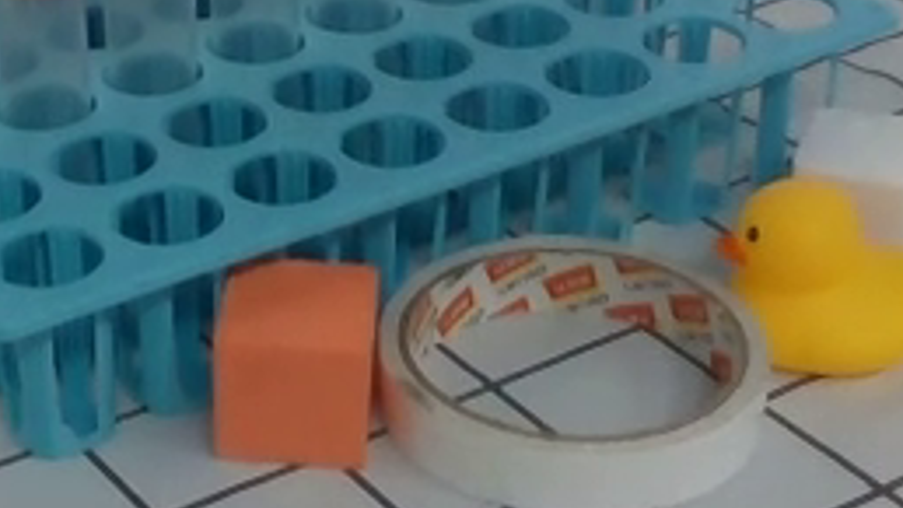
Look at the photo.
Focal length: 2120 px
the orange block grasp width: 37 mm
distance the orange block at pixel (x=295, y=334) to the yellow duck at pixel (x=845, y=306): 140 mm
depth of the orange block: 490 mm
